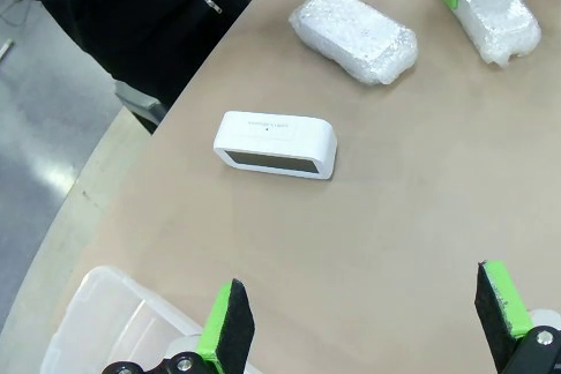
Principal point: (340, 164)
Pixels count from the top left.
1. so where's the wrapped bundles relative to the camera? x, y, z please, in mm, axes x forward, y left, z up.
[506, -20, 158]
